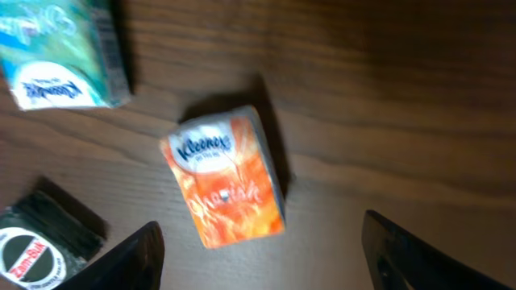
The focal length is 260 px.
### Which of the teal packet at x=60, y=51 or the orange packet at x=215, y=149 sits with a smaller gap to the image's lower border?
the orange packet

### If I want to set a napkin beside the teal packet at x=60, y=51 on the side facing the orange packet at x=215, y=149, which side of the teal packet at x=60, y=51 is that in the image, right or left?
right

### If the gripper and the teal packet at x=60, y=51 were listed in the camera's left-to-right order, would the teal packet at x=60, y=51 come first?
yes

